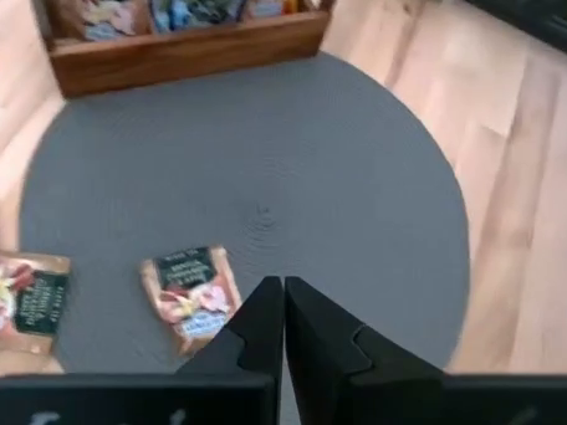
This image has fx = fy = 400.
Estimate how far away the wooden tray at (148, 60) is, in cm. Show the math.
Physical size ≈ 24.1 cm
Edge pixels: (46, 48), (318, 48)
Size in the image = 318 − 46 = 272 px
Distance from the camera = focal length × physical size ÷ size in the image = 400 × 24.1 ÷ 272 = 35.4 cm
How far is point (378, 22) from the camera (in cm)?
43.6
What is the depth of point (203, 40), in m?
0.330
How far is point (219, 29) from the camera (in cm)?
33.0
